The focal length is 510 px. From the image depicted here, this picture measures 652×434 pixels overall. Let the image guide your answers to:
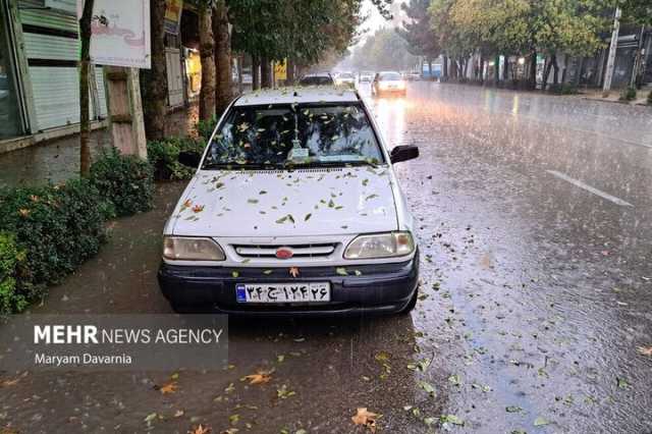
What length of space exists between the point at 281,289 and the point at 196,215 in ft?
2.72

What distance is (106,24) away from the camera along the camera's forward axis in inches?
227

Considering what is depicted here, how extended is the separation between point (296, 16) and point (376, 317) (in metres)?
13.4

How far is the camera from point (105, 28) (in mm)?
5785

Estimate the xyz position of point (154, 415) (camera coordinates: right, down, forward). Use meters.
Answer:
(-0.98, 1.13, 2.92)

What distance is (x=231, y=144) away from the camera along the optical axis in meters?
4.57

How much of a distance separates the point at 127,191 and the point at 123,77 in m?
1.52

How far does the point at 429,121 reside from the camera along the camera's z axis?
18078mm

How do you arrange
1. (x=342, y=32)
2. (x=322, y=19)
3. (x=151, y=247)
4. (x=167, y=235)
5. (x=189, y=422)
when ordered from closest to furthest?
(x=189, y=422) → (x=167, y=235) → (x=151, y=247) → (x=322, y=19) → (x=342, y=32)

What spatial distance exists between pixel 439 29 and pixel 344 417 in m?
58.6

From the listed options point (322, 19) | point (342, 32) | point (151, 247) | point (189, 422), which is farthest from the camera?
point (342, 32)

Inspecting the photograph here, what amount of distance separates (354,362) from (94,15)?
4.86m

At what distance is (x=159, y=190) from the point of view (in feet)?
26.9

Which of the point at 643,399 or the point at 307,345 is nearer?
the point at 643,399

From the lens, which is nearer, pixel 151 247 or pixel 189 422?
pixel 189 422

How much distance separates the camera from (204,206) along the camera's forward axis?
368 centimetres

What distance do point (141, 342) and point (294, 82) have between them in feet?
114

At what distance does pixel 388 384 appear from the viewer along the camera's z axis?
3160 mm

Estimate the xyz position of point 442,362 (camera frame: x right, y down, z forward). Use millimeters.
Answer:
(773, 963, 3393)

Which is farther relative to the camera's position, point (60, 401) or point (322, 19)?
point (322, 19)

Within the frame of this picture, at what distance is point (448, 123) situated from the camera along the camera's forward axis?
17422mm

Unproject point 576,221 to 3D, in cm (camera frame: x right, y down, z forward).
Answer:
(311, 6, 636)

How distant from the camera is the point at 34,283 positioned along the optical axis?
4.34 m
